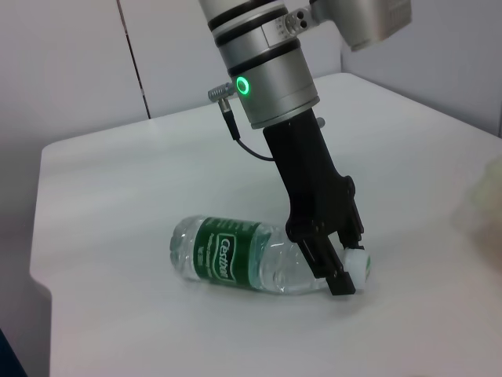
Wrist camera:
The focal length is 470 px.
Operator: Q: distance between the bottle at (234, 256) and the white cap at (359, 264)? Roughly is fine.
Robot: About 11 centimetres.
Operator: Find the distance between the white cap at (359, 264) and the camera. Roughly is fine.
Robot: About 40 centimetres.
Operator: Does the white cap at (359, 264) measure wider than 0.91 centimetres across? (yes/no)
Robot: Yes.
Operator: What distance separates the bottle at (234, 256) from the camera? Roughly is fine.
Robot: About 41 centimetres.
